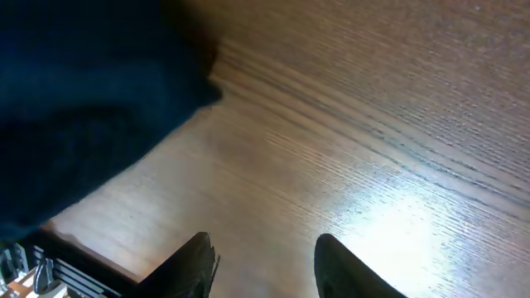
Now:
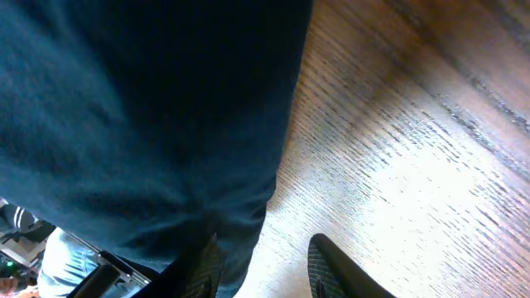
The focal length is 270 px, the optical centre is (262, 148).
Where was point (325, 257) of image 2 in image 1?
on the gripper
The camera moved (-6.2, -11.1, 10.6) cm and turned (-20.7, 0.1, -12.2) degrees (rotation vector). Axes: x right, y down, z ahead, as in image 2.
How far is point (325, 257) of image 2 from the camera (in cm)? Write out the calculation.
In image 1: it moves with the camera, so can't triangulate
Estimated depth ≈ 7.5 cm
